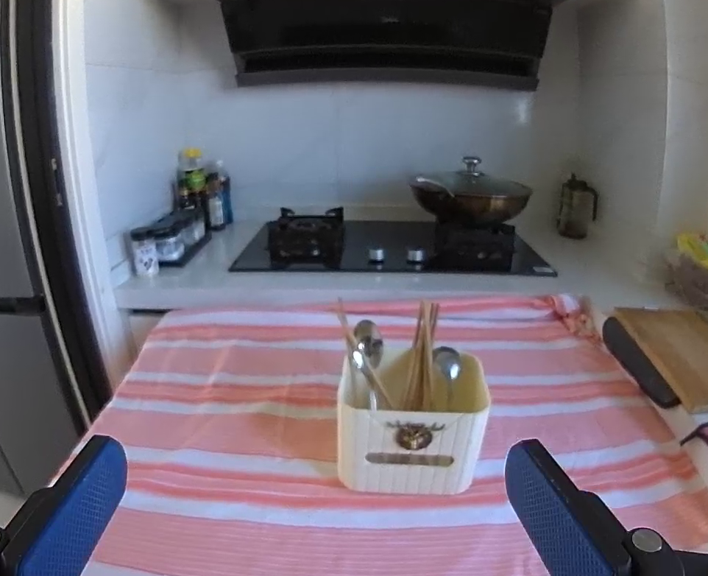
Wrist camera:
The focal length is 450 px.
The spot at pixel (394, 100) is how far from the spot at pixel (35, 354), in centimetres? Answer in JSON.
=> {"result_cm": 121.4}
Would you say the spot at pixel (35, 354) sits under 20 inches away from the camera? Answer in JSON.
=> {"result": false}
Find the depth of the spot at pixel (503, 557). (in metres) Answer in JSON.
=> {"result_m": 0.391}
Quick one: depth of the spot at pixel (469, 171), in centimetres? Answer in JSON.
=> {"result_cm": 109.9}
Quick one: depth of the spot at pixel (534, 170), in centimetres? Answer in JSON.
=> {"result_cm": 133.7}
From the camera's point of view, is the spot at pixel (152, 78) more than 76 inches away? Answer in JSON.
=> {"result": false}
